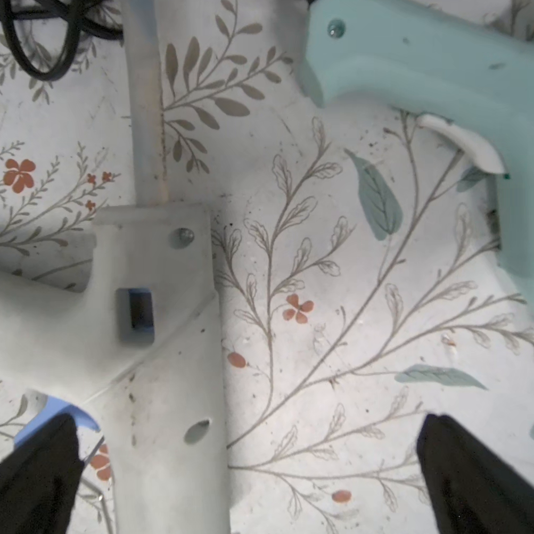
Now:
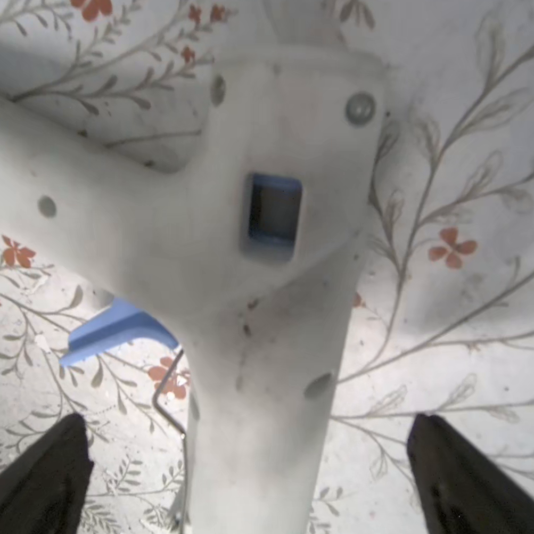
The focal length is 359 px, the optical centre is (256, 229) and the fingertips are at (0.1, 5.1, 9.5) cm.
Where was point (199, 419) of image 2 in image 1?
[115, 483]
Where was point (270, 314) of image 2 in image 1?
[145, 383]
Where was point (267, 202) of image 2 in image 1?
[144, 303]
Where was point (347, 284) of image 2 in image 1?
[201, 350]
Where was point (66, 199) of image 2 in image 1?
[0, 326]
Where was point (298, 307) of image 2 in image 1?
[164, 373]
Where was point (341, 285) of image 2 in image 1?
[194, 352]
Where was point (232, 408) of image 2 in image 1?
[133, 463]
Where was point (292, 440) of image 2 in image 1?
[182, 481]
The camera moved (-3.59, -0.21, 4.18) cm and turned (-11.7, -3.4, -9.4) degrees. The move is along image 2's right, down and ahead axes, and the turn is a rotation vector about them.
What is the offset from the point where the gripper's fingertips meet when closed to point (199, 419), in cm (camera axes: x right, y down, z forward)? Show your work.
In image 1: (115, 483)
Lens distortion: small
Corrected for the turn = (115, 483) rotated by (11.7, 3.4, 9.4) degrees = (123, 361)
Shift in x = 123 - 199 = -76 px
Pixels from centre = 123 - 256 = -133 px
Depth = (focal length * move right - pixels from centre * move ahead) / shift = (359 * (-3.59) - (-133) * 4.18) / (-76) = (-1288.81 - (-555.94)) / (-76) = -732.87 / (-76) = 9.6 cm
Right of the camera ≈ -1.5 cm
Down from the camera ≈ 4.8 cm
From the fingertips = (right, down, depth) - fingertips = (-1.5, 4.8, 9.6) - (0.1, 5.1, 9.5) = (-1.6, -0.3, 0.1) cm
Would closing now pinch that exact spot? yes
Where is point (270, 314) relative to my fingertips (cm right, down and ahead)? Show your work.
In image 1: (145, 383)
Lens distortion: small
Corrected for the turn = (145, 383) rotated by (11.7, 3.4, 9.4) degrees = (157, 284)
Shift in x = 157 - 270 = -113 px
Pixels from centre = 157 - 256 = -99 px
Depth = (focal length * move right - pixels from centre * move ahead) / shift = (359 * (-3.59) - (-99) * 4.18) / (-113) = (-1288.81 - (-413.82)) / (-113) = -874.99 / (-113) = 7.7 cm
Right of the camera = (x - centre x) * depth / focal length = (270 - 256) * 7.7 / 359 = 0.3 cm
Down from the camera = (y - centre y) * depth / focal length = (314 - 229) * 7.7 / 359 = 1.8 cm
From the fingertips = (right, down, depth) - fingertips = (0.3, 1.8, 7.7) - (0.1, 5.1, 9.5) = (0.2, -3.3, -1.8) cm
Would closing now pinch that exact spot? no
